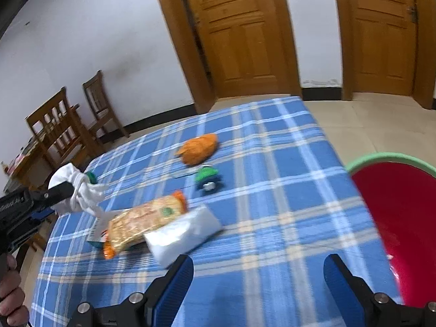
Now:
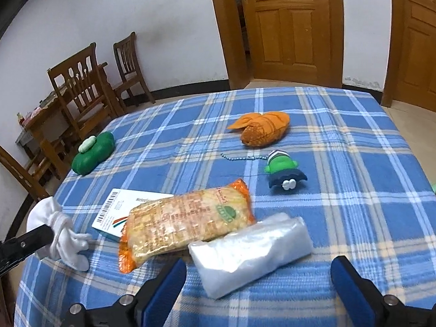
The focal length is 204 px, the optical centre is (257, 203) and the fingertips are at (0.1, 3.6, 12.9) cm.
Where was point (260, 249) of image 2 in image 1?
[182, 228]
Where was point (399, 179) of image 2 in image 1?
[306, 163]
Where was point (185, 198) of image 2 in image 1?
[141, 207]
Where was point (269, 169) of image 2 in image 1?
[198, 179]
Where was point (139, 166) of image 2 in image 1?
[116, 194]
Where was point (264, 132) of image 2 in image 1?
[196, 152]
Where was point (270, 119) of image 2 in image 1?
[200, 142]
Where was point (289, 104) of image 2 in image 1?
[223, 124]
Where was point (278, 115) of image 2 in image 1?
[207, 137]
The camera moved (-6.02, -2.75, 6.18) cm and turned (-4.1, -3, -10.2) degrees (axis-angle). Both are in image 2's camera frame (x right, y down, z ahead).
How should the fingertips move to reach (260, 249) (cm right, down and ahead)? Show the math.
Same point in image 1: (182, 228)
Lens distortion: too large to triangulate
Estimated depth ≈ 10.9 cm
Right of the camera = (x − centre x) × depth ÷ focal length = (260 − 257) × 10.9 ÷ 204 = 0.2 cm
Down from the camera = (y − centre y) × depth ÷ focal length = (249 − 203) × 10.9 ÷ 204 = 2.5 cm
Offset = (right, down, depth) − fingertips = (0.2, 2.5, 10.9) − (0.1, 3.6, 12.9) = (0.1, -1.1, -2.0) cm
Between the fingers? maybe
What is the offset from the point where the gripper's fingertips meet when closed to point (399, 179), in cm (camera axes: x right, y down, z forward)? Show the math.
Same point in image 1: (306, 163)
Lens distortion: too large to triangulate
Estimated depth ≈ 16.1 cm
Right of the camera ≈ 13.7 cm
Down from the camera ≈ -2.3 cm
Offset = (right, down, depth) − fingertips = (13.7, -2.3, 16.1) − (0.1, 3.6, 12.9) = (13.6, -5.9, 3.2) cm
Between the fingers? no
